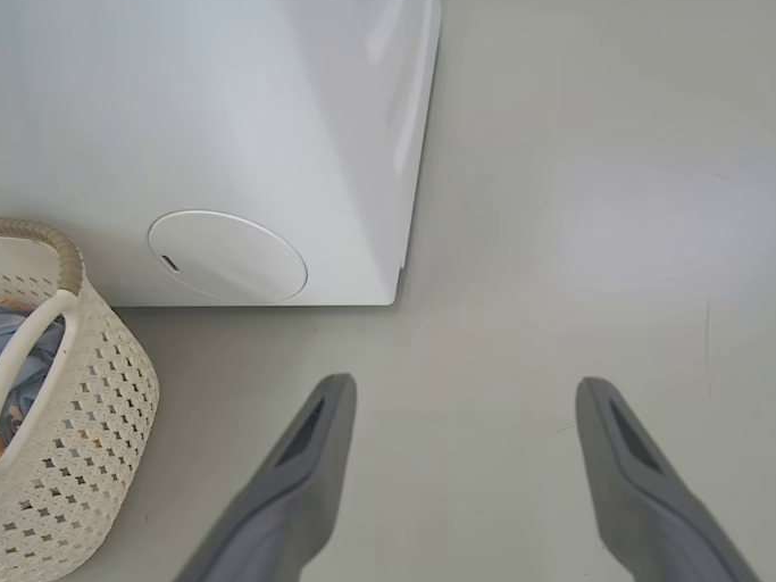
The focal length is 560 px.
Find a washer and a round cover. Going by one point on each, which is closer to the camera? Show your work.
Washer: at (232, 63), depth ≈ 24.3 cm
Round cover: at (226, 256), depth ≈ 36.9 cm
Depths: 24.3 < 36.9
Closer: washer
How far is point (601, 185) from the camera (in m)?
0.478
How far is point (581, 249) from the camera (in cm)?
44.1
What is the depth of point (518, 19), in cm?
63.4
